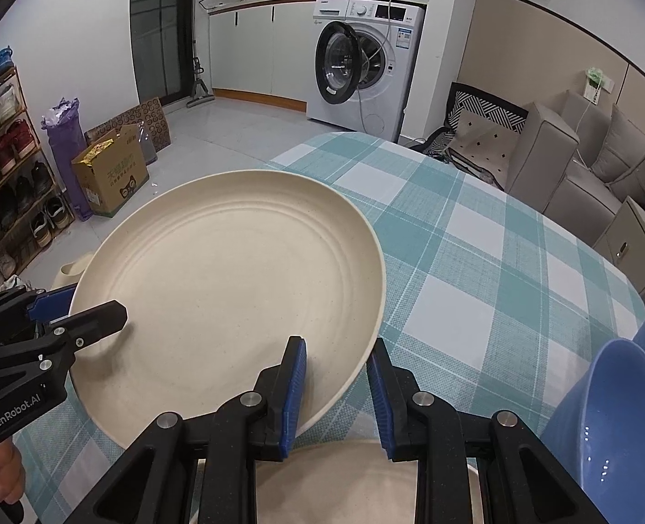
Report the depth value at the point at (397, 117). 134.3 cm
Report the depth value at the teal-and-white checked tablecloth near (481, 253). 28.0 cm
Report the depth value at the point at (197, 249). 18.1 cm
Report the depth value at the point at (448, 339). 20.8 cm
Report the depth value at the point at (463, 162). 142.6 cm
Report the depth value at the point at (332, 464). 13.0 cm
